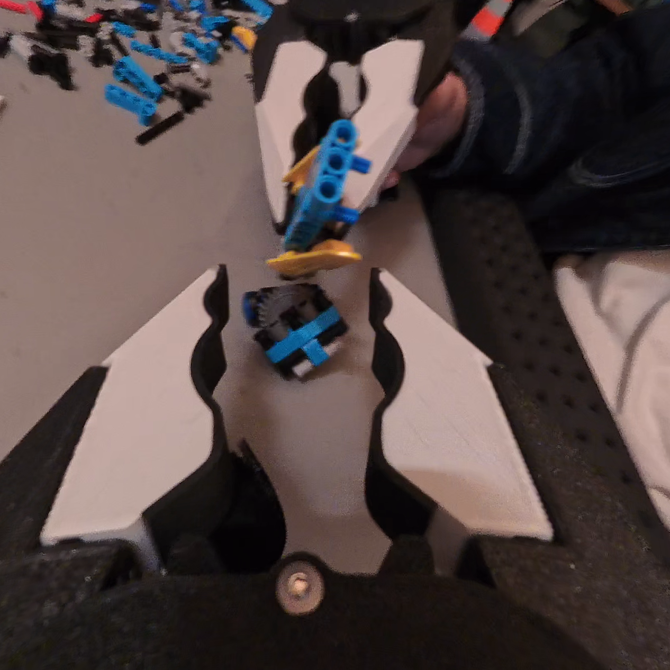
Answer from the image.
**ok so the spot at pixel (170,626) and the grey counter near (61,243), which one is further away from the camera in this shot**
grey counter near (61,243)

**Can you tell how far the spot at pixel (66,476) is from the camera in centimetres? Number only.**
6.7

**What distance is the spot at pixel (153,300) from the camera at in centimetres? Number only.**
19.9

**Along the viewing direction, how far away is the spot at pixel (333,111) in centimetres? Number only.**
22.6

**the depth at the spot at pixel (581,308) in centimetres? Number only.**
41.0

